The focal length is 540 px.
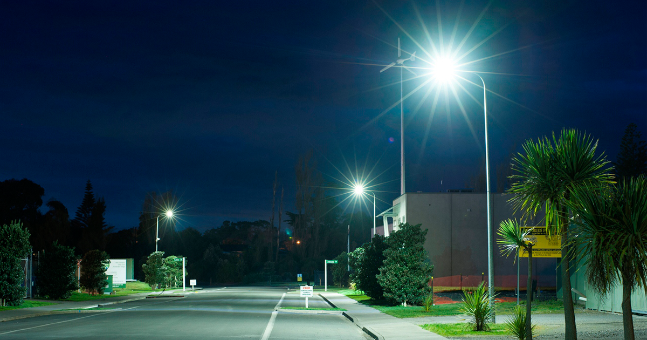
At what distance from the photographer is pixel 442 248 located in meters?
42.7

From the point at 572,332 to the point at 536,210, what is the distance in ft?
9.75

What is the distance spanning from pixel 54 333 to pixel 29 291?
817 inches

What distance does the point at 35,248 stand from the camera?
65125 millimetres

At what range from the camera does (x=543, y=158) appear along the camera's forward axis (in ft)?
38.9

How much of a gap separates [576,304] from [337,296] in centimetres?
2095

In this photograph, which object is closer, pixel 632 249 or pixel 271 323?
pixel 632 249

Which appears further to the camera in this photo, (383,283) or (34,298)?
(34,298)

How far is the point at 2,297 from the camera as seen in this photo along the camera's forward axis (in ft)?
86.9

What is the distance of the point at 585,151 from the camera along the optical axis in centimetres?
1150

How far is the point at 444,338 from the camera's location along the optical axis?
14570mm

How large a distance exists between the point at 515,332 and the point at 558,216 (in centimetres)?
308

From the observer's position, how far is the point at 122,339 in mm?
14094

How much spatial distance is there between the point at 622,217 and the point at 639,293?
11.6 meters

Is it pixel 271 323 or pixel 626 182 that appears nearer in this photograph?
pixel 626 182

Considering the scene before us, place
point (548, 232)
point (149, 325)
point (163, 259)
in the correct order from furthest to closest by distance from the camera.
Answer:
point (163, 259)
point (149, 325)
point (548, 232)

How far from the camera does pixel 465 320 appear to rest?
19.1 meters

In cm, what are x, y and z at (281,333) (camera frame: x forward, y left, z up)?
(1596, 125, -483)

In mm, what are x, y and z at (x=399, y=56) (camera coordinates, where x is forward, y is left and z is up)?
(40375, -5694, 8431)

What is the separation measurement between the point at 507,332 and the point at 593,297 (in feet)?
29.3

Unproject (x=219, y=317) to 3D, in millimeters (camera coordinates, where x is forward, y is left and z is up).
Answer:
(22078, 4258, -5997)

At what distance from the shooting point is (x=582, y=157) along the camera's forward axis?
1150cm

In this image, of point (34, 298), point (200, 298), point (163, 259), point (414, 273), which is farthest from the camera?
point (163, 259)
